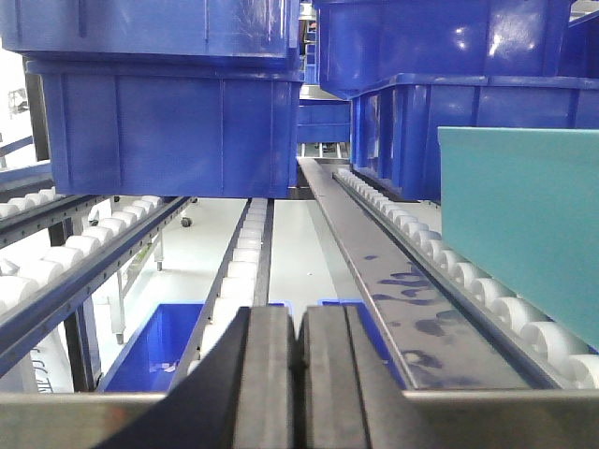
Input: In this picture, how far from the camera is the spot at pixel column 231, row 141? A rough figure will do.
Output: 24 inches
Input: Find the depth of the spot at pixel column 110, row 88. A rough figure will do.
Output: 23 inches
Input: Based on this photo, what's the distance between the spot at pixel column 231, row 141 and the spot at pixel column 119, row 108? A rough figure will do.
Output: 6 inches
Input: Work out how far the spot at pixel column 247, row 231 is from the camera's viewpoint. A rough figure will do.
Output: 20 inches
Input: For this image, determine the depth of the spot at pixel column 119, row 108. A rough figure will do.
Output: 23 inches
